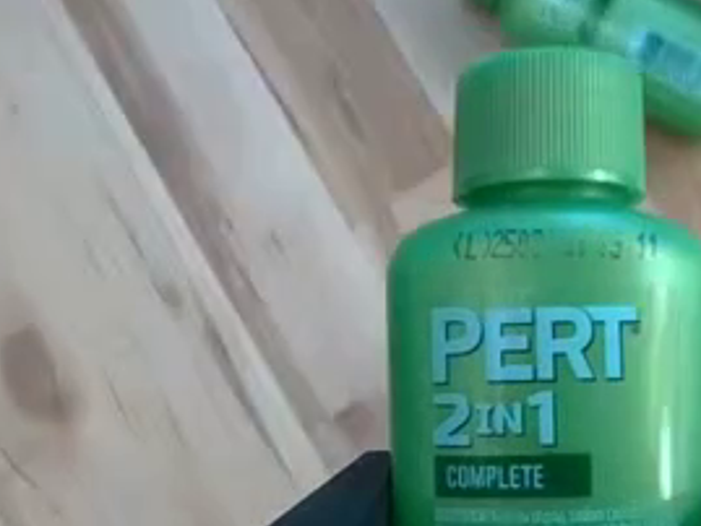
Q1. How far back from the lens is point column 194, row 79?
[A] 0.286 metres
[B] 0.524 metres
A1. [A] 0.286 metres

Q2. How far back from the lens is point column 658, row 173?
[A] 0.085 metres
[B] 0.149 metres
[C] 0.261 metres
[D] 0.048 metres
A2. [C] 0.261 metres

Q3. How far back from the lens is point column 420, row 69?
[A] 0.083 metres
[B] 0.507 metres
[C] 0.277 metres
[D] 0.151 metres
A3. [C] 0.277 metres

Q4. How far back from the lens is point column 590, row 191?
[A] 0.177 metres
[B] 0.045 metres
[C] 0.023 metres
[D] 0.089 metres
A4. [D] 0.089 metres

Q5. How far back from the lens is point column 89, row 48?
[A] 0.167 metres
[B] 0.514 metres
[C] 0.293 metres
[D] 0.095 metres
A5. [C] 0.293 metres

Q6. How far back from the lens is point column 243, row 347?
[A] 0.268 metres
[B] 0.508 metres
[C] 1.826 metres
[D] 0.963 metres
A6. [A] 0.268 metres

